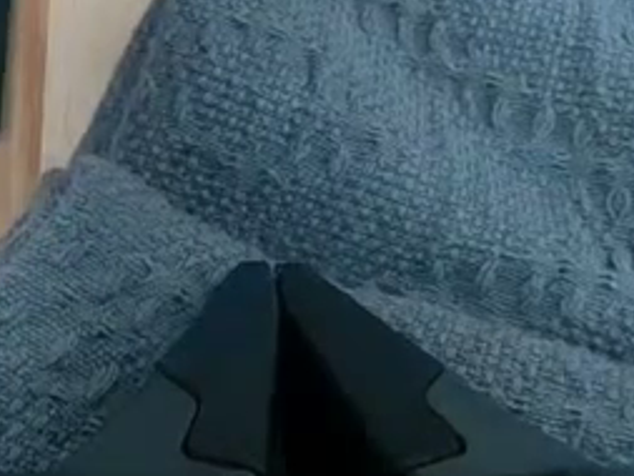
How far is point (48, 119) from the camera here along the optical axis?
0.13 meters

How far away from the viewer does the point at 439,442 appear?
0.212 ft

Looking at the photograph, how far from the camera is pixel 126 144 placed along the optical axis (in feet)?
0.40

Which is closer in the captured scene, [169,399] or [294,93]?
[169,399]

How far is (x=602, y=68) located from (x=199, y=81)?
0.07 m

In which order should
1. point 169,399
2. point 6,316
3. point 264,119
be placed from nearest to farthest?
1. point 169,399
2. point 6,316
3. point 264,119

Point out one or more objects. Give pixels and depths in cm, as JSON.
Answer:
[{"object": "folded cloth", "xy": [159, 249], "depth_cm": 11.2}]

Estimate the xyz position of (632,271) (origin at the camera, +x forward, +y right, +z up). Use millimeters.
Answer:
(127, 46, -5)

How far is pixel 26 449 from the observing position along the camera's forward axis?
9.5 cm

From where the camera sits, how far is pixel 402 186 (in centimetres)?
12.4

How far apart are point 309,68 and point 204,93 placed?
0.057 feet

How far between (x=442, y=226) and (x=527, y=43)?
0.04 metres

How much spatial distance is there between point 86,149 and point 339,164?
0.04 m

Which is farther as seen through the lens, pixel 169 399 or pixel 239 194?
pixel 239 194

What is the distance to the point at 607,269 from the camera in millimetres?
127

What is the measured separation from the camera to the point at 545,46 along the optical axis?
13.7 centimetres

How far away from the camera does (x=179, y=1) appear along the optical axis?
12.9 centimetres

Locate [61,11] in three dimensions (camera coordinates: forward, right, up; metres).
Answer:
(0.134, -0.045, 0.039)
